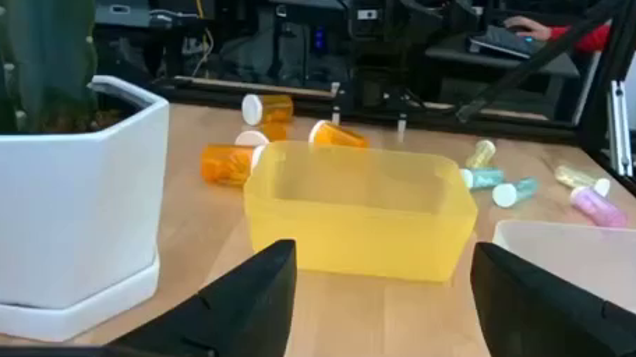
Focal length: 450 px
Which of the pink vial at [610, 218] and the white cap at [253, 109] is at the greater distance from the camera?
That's the white cap.

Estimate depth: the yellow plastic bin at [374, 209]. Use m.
0.339 meters, roughly.

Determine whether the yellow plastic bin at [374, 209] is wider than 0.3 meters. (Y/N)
N

